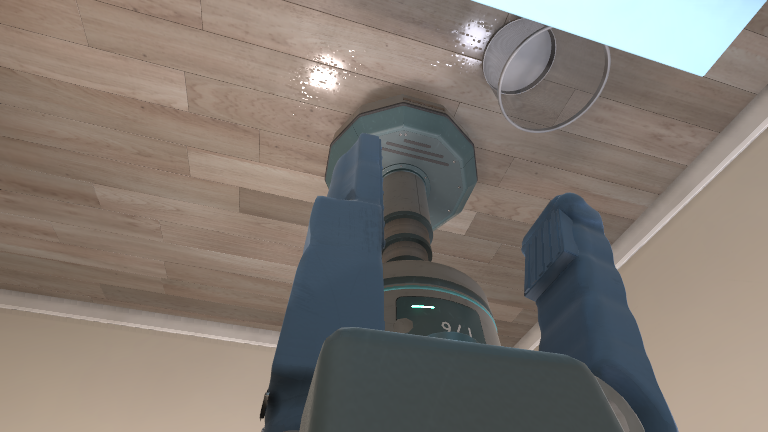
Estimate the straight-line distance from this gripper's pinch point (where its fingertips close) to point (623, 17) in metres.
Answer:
0.339

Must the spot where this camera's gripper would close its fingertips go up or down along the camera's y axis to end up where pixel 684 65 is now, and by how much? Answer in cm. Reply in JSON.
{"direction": "up", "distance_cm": 13.8}

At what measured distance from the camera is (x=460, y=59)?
101.6cm

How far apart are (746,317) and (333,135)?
1460 mm

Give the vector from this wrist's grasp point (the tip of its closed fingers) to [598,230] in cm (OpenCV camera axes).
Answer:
(9.1, 2.8, -2.0)

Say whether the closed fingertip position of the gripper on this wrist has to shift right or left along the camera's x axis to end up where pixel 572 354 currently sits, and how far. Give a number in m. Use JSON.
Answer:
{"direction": "right", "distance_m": 0.057}

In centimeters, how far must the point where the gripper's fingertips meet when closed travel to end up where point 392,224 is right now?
69.0

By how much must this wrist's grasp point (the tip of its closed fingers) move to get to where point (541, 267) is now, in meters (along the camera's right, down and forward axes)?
(0.065, 0.042, -0.026)

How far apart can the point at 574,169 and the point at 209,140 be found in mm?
1412

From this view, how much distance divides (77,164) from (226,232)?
604mm

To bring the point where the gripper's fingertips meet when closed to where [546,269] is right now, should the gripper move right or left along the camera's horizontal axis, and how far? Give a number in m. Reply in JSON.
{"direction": "right", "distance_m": 0.065}

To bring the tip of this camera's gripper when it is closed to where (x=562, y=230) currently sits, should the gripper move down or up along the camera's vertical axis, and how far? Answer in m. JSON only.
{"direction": "down", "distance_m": 0.028}

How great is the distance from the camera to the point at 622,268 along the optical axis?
56.45 inches

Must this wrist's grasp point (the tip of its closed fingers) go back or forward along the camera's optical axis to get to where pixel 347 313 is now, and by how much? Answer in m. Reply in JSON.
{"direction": "back", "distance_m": 0.085}

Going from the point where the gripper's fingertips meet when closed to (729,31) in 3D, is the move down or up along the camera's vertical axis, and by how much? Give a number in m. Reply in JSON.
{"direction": "up", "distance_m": 0.163}

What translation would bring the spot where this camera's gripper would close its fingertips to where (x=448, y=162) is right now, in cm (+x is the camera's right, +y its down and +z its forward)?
(21.1, -14.9, 87.0)

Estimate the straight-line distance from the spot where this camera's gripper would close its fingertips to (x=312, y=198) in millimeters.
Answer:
1247

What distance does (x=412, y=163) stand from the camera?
102.3cm

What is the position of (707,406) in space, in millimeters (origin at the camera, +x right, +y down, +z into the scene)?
(1051, 619, 1035)

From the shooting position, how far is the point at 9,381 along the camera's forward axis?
148.2cm
